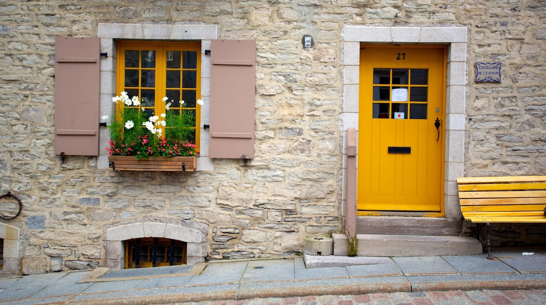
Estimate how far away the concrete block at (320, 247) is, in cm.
467.2
